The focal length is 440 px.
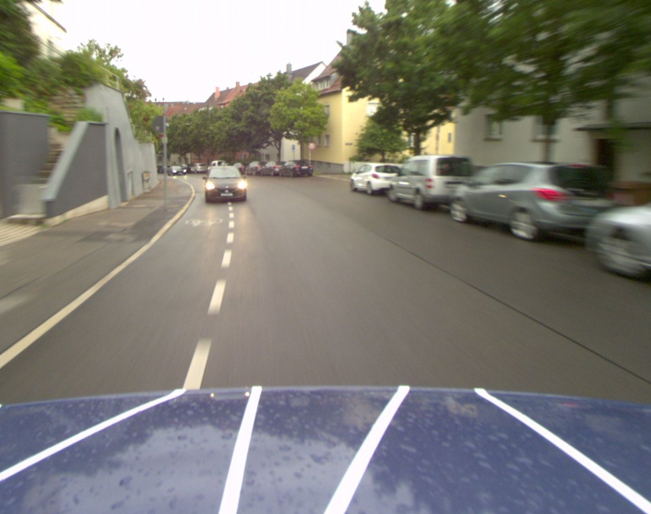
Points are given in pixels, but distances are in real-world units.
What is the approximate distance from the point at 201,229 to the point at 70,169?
3.67 meters

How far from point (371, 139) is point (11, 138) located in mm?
29948

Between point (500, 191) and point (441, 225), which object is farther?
point (441, 225)

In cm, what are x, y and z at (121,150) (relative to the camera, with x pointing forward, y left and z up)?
(1533, 792, 396)

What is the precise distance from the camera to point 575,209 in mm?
8836

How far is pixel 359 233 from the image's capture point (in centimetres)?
1003

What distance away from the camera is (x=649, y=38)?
9383mm

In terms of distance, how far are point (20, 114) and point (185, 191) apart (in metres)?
12.6

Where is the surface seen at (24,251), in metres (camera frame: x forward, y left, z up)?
(7.43, 5.60, 0.04)

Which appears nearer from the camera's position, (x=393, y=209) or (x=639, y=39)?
(x=639, y=39)

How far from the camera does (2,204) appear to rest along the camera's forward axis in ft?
29.0

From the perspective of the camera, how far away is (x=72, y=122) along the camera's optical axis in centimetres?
1155

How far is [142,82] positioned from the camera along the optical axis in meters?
26.8

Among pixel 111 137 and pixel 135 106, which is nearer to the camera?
pixel 111 137

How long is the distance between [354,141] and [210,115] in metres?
35.0

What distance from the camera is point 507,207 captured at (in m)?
9.83

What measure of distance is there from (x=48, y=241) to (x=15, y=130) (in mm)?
3101

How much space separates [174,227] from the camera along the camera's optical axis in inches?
432

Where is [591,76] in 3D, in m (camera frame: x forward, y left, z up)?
(10.38, -5.95, 4.17)

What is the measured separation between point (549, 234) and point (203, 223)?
26.8 ft

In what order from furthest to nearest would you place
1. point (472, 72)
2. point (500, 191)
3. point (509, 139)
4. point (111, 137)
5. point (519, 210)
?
point (509, 139) > point (472, 72) > point (111, 137) > point (500, 191) > point (519, 210)

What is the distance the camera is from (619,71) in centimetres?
1190

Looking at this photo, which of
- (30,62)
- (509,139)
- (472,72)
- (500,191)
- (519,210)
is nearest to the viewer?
(519,210)
